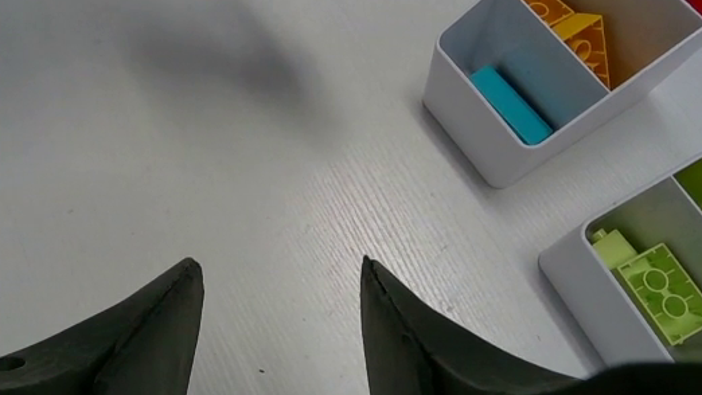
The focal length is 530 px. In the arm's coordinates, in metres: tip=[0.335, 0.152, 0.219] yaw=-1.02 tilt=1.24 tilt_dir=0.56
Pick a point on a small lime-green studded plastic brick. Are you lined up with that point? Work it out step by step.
Small lime-green studded plastic brick: at (654, 278)
Going straight down, the gripper lands at: (307, 347)
Error right in the image ≈ 0.195 m
Error up in the image ≈ 0.031 m
Image right, in the arm's axes = (cos(yaw), sin(yaw)) = (cos(-1.02), sin(-1.02)) = (0.523, -0.852)
Image up, in the arm's axes = (-sin(yaw), cos(yaw)) = (0.852, 0.523)
Move = error right * image right + error up * image up = 0.195 * (0.523, -0.852) + 0.031 * (0.852, 0.523) = (0.128, -0.150) m
Goal = tip + move = (0.335, 0.152) + (0.128, -0.150) = (0.463, 0.002) m
Distance to move = sqrt(0.128^2 + (-0.150)^2) = 0.197 m
Lined up (within 0.02 m)? 0.197 >= 0.02, so no
